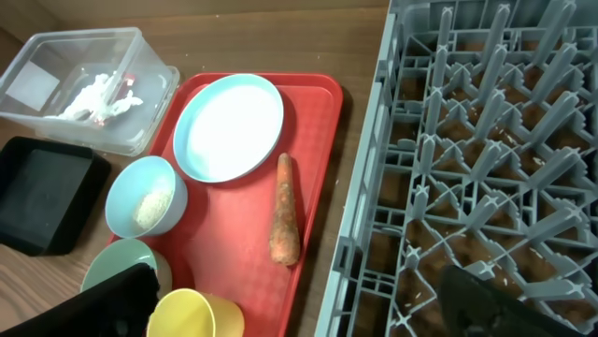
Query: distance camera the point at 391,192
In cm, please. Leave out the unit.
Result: 35.5
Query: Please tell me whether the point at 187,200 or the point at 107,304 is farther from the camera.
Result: point at 187,200
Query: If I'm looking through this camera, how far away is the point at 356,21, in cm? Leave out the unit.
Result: 48.5
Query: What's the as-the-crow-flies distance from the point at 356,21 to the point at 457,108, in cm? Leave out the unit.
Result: 23.5
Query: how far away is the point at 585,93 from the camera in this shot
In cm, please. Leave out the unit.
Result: 31.9
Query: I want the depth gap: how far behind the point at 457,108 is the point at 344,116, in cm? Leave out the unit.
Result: 7.9
